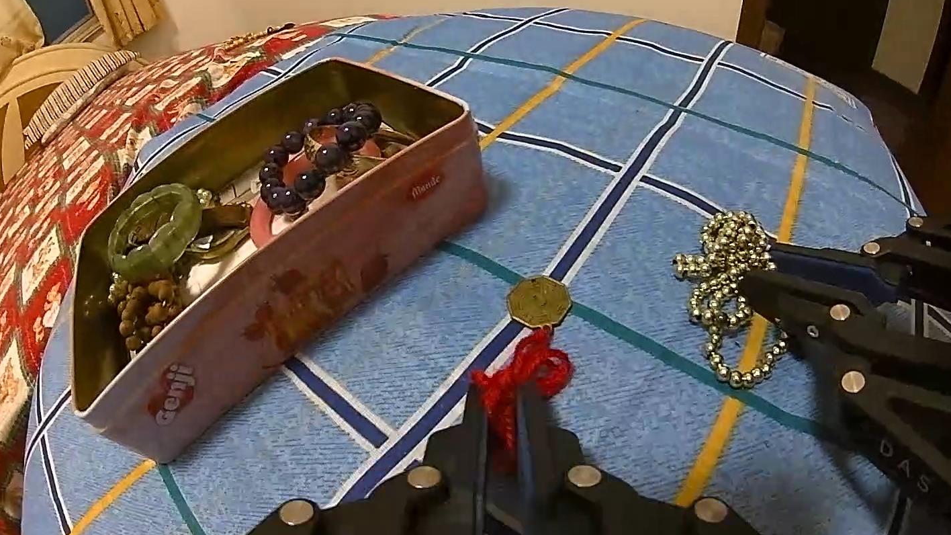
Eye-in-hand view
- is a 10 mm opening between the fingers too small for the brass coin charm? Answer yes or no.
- yes
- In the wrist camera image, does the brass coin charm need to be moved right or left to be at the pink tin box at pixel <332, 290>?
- left
